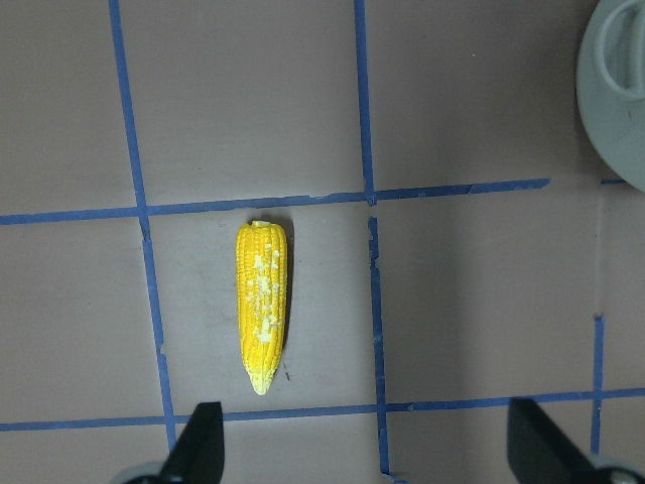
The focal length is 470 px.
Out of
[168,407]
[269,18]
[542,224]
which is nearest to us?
[269,18]

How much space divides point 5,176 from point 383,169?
1.285ft

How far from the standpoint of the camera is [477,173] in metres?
0.48

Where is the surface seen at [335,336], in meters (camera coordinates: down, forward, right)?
(0.101, 0.510, 0.011)

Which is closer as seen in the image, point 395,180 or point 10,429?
point 395,180

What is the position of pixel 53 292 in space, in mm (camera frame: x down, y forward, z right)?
(53, 505, -294)

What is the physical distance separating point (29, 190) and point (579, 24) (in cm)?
57.7

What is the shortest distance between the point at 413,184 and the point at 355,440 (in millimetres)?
295

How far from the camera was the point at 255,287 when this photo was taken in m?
0.45

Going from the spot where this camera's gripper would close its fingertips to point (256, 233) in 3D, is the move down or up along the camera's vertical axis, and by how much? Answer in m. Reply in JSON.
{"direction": "up", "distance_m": 0.067}

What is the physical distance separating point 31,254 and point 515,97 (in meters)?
0.53

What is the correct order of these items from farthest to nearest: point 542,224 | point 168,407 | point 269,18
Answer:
point 168,407 > point 542,224 > point 269,18

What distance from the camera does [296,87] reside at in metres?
0.46

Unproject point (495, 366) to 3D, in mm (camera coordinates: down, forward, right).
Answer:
(135, 513, 187)

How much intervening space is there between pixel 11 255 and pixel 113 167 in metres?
0.15

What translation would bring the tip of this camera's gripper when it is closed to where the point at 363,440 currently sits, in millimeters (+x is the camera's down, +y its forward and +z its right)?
(165, 371, 31)

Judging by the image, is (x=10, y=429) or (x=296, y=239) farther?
(x=10, y=429)

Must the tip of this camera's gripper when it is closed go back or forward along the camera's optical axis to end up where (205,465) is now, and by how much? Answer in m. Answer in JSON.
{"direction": "back", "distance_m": 0.035}

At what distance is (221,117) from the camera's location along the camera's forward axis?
1.544 feet

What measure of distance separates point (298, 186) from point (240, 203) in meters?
0.06

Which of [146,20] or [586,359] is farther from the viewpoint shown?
[586,359]

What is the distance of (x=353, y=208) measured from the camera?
485mm

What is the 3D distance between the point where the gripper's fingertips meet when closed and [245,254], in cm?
30.6

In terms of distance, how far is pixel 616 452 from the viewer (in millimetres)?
529

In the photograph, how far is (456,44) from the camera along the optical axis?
45.5 cm

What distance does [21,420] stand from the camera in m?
0.53

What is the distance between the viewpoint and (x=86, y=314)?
1.670 feet
